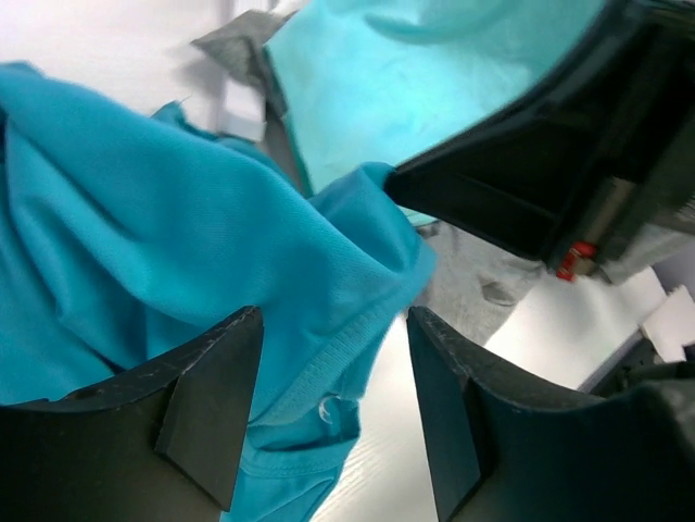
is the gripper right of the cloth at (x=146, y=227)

Yes

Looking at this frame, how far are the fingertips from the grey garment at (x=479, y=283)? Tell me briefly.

Estimated at 9.3 in.

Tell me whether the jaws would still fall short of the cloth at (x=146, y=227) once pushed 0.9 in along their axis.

Yes

